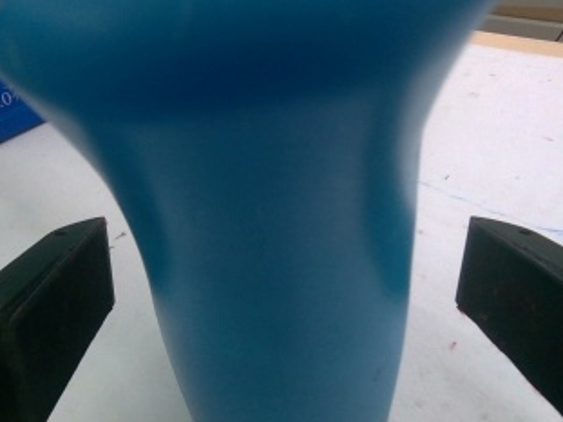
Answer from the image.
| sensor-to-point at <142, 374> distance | 17 centimeters. |
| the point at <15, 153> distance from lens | 32 centimeters. |
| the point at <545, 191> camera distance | 23 centimeters. |
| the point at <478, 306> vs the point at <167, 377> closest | The point at <478, 306>. |
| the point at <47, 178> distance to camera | 29 centimeters. |
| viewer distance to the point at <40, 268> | 7 centimeters. |
